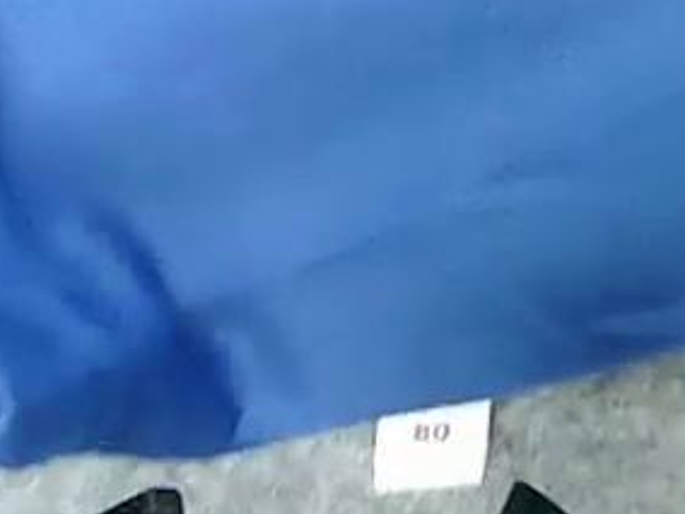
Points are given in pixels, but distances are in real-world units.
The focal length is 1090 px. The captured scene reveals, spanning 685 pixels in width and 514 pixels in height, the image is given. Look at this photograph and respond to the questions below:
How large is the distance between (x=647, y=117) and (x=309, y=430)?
56mm

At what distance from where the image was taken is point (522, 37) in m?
0.13

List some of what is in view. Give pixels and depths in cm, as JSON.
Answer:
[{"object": "white tag", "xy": [430, 445], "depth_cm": 14.9}]

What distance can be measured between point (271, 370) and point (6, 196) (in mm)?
40

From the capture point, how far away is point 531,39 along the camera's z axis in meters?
0.13

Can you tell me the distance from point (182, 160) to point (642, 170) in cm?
5.4

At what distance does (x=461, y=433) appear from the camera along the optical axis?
149 mm

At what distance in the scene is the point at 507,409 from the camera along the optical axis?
14.8 centimetres

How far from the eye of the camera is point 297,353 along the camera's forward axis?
139 millimetres

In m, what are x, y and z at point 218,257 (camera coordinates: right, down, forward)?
(-0.015, 0.000, 0.133)

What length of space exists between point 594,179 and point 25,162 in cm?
6.6

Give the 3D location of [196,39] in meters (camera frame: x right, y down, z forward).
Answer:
(-0.016, -0.024, 0.122)

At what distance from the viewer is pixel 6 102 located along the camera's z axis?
0.12 meters

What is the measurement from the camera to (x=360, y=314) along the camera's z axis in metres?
0.14

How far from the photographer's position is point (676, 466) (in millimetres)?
156
